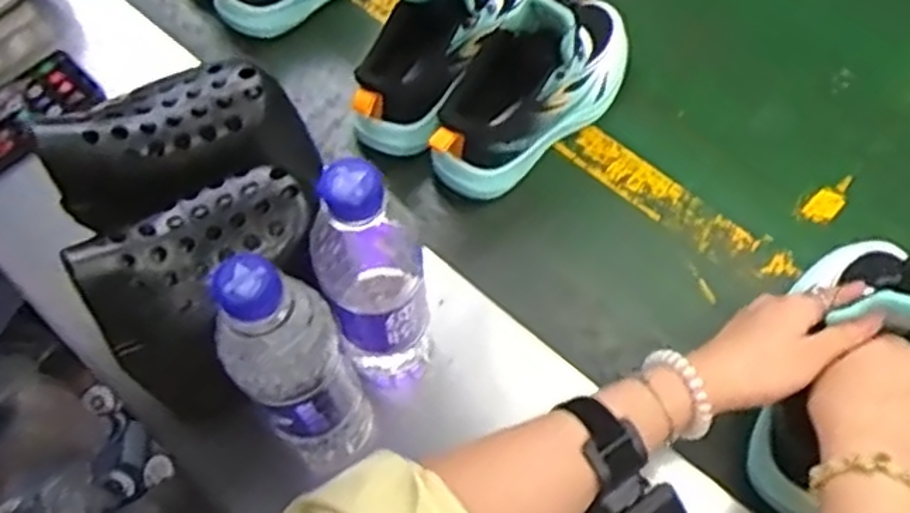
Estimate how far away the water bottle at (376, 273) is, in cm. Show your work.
Edges: (328, 164), (417, 381)
True size ~ 14.7 cm
Apparent size = sqrt((417 - 328)**2 + (381 - 164)**2) = 235 px
Focal length ~ 820 px
Depth = focal length * true size / apparent size = 820 * 14.7 / 235 = 51.3 cm
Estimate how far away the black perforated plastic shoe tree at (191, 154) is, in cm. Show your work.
Edges: (43, 165), (303, 123)
True size ~ 17.6 cm
Apparent size = sqrt((303 - 43)**2 + (165 - 123)**2) = 263 px
Depth = focal length * true size / apparent size = 820 * 17.6 / 263 = 54.9 cm
